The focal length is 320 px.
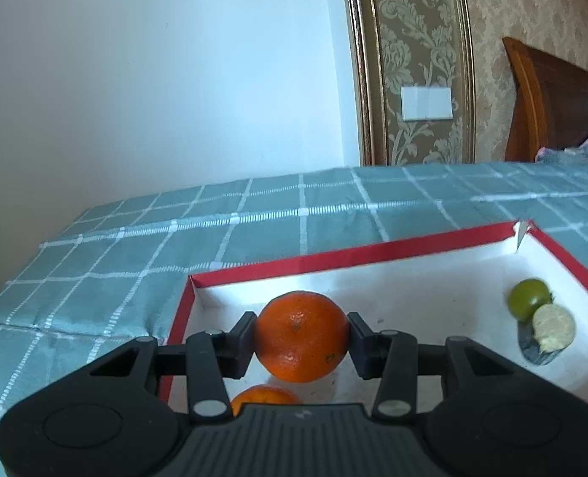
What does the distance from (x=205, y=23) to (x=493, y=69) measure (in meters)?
0.898

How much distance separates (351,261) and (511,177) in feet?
1.344

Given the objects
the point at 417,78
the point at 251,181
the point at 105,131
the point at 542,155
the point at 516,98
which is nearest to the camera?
the point at 251,181

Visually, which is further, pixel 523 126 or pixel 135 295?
pixel 523 126

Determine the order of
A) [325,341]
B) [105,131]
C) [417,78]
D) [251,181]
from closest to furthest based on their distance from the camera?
[325,341], [251,181], [105,131], [417,78]

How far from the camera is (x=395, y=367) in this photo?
7.7cm

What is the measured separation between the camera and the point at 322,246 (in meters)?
0.327

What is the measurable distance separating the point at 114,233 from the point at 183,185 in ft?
1.157

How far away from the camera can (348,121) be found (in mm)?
735

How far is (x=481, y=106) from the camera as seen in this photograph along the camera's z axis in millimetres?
828

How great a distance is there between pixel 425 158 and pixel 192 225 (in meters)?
0.661

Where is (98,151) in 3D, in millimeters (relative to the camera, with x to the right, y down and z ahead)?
(-485, -217, 651)

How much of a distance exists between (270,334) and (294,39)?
753mm

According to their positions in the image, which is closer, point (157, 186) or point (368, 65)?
point (368, 65)

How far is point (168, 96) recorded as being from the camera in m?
0.649

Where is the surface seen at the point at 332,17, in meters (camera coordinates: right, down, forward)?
(0.092, -0.553, 0.638)

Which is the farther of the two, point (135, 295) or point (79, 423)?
point (135, 295)

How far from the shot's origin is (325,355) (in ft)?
0.401

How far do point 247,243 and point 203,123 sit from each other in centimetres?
47.8

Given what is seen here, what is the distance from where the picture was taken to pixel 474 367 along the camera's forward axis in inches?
3.07

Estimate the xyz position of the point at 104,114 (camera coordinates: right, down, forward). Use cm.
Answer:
(-46.0, -30.1, 62.0)

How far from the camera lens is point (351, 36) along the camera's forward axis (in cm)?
60.7

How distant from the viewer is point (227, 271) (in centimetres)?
24.5
